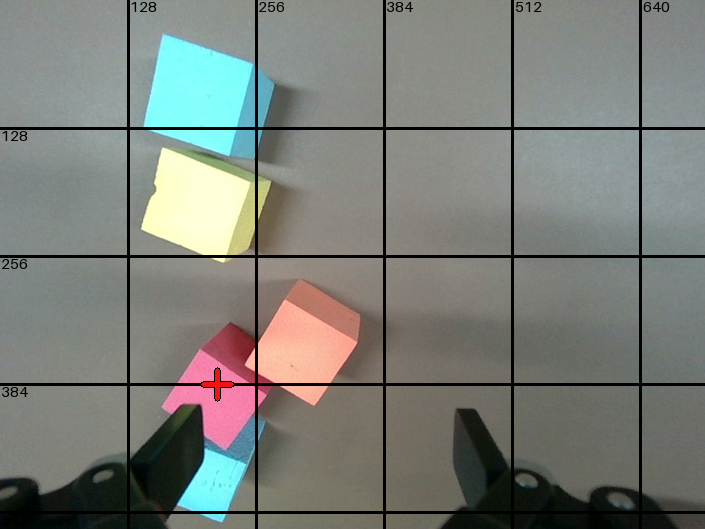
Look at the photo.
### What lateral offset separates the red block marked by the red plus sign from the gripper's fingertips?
9.3 centimeters to the left

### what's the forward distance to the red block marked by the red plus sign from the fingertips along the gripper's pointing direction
~14.9 centimeters

